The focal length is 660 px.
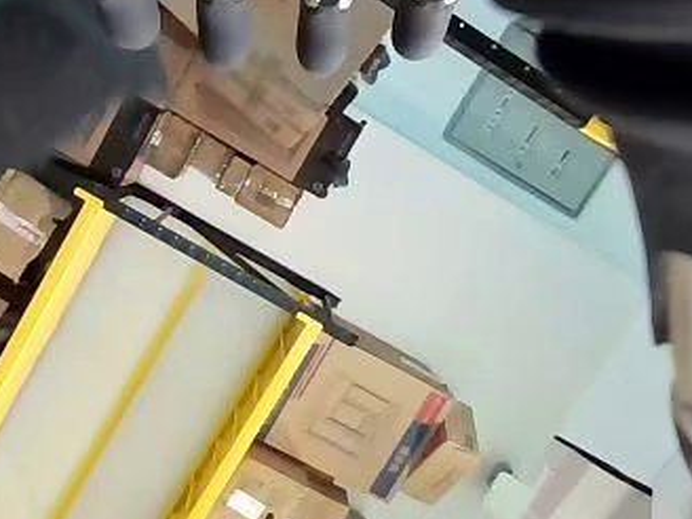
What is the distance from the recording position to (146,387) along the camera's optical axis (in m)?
2.346

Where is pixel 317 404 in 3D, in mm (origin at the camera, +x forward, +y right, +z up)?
(2227, -101, -488)

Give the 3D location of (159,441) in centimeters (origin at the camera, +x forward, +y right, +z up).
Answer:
(239.6, -69.7, -68.1)

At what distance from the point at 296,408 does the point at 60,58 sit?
2120mm

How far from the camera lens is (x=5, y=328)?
1973mm

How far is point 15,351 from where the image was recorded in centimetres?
188.7

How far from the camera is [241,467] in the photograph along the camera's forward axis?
2.163m

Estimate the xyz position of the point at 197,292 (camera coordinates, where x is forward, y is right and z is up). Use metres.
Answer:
(2.303, -0.533, -0.117)

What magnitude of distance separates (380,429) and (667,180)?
2259 millimetres

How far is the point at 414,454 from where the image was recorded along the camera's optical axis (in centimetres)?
239.2

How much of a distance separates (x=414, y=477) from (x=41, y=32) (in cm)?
241.0

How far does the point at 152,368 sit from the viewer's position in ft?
7.660

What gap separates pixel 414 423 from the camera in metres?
2.333

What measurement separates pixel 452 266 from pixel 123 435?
137.4 centimetres

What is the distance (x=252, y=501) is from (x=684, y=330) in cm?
223.4

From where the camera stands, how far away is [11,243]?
183.0cm

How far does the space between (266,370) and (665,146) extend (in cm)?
218.1

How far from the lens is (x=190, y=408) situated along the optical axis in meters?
2.388
